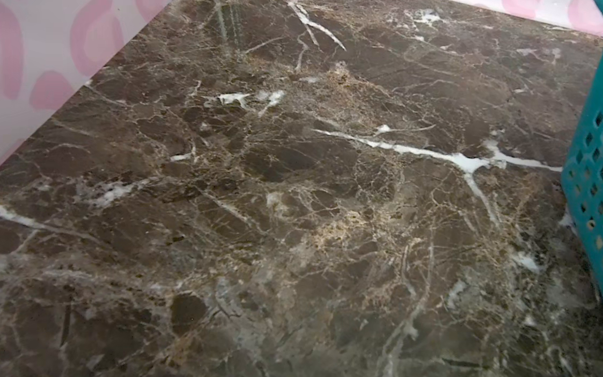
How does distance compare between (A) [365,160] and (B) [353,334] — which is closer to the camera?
(B) [353,334]

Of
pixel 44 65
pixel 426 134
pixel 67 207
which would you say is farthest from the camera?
pixel 44 65

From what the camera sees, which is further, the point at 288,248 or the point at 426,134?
the point at 426,134

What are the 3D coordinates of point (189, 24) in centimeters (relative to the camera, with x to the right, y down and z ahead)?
(-8.7, -12.3, 31.0)

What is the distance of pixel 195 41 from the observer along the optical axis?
29.7cm

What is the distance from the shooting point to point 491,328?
15.9 centimetres

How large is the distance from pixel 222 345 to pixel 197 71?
18.5 cm

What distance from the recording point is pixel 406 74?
27.0cm

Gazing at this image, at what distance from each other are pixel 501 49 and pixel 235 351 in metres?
0.30

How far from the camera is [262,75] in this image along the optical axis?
0.893 feet

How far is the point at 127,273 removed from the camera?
187 millimetres

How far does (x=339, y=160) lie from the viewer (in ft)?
0.73

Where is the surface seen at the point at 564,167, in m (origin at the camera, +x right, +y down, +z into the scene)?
(0.159, -0.012, 0.194)

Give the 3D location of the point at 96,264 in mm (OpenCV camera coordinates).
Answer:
(-95, 34, 191)

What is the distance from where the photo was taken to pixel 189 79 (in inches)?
10.62

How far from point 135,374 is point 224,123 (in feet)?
0.46

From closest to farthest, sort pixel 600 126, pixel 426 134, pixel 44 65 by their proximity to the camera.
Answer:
pixel 600 126, pixel 426 134, pixel 44 65

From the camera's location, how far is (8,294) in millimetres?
185

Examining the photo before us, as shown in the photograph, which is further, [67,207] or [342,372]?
[67,207]

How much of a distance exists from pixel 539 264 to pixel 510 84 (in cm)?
15.0

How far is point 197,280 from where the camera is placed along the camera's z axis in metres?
0.18

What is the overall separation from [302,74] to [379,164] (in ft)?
0.32

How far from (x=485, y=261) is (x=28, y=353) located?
0.21 m
